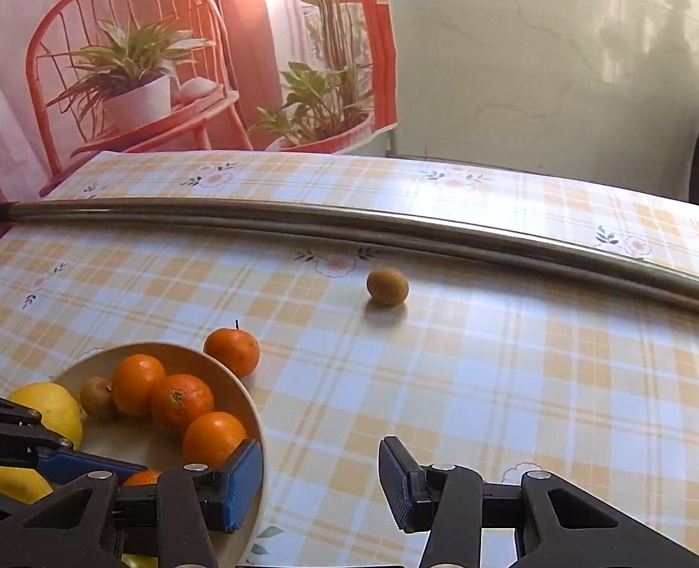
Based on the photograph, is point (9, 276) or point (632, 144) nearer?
point (9, 276)

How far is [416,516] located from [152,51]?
895 mm

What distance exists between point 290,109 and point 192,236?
2.352 ft

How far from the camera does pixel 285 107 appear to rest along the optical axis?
3.274 feet

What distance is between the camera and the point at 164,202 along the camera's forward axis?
0.409 metres

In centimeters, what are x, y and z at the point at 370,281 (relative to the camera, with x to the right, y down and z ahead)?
(1.5, -0.2, 30.6)

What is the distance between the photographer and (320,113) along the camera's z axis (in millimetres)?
1065

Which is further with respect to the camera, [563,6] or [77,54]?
[563,6]

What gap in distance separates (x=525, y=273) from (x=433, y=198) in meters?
0.126

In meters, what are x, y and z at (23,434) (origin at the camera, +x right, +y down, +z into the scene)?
(-0.149, 0.064, 0.151)

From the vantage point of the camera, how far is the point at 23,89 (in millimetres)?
561

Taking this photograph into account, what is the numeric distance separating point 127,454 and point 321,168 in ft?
1.172

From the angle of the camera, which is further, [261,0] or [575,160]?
[575,160]

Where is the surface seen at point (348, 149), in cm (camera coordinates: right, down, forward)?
(0.2, -37.3, 116.9)

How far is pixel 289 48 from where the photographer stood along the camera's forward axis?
0.915 m

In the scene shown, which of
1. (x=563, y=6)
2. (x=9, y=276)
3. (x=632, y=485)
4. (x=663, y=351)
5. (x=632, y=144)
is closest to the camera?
(x=632, y=485)

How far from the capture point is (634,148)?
3.800 ft

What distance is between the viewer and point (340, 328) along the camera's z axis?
300 mm

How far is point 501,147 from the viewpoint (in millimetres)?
1352

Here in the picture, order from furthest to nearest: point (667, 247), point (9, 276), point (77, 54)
point (77, 54)
point (9, 276)
point (667, 247)

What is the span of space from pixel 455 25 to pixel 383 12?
0.248 meters

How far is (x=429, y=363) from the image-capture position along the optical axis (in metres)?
0.270

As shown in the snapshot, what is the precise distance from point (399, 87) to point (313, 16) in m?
0.478
